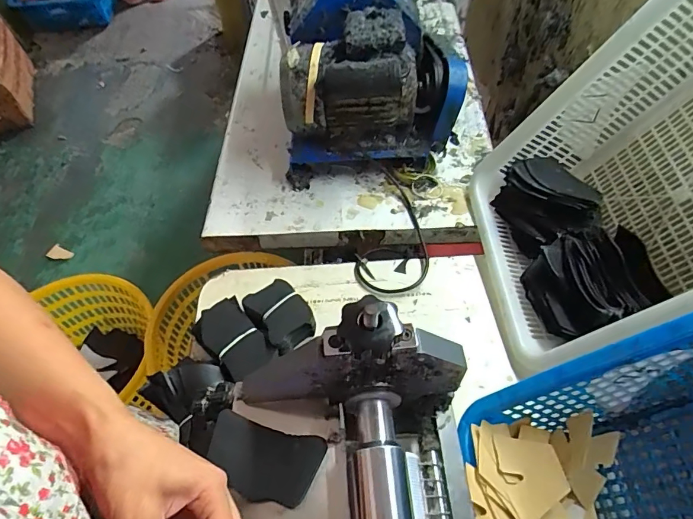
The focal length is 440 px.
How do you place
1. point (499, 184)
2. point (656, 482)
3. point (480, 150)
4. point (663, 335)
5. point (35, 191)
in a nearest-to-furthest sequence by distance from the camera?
point (663, 335) → point (656, 482) → point (499, 184) → point (480, 150) → point (35, 191)

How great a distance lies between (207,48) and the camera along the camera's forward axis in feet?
8.27

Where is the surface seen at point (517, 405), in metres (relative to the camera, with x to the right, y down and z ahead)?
(0.185, 0.157, 0.469)

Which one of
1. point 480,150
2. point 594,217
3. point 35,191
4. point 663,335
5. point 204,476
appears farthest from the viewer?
point 35,191

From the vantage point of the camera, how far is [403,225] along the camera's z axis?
725 mm

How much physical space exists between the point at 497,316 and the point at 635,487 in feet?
0.84

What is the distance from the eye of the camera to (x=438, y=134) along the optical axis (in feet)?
2.43

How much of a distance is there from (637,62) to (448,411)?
52.0 centimetres

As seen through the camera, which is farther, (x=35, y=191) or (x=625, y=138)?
(x=35, y=191)

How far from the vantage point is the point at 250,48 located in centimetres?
109.2

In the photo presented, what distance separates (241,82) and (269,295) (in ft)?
2.05

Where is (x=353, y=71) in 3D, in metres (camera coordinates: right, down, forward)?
(0.011, -0.264, 0.629)

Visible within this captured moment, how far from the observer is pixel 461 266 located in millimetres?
701

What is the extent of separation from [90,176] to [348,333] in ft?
6.81

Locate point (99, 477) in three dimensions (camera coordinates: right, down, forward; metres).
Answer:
(-0.142, 0.126, 0.253)

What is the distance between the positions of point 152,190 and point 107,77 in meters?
0.94

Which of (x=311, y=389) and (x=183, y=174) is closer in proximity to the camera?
(x=311, y=389)

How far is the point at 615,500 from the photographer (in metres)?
0.47

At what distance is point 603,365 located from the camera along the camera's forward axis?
1.332 feet

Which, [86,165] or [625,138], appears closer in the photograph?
[625,138]

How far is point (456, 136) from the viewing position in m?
0.85

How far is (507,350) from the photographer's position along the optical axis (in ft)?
1.99

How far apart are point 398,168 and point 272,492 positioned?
566mm
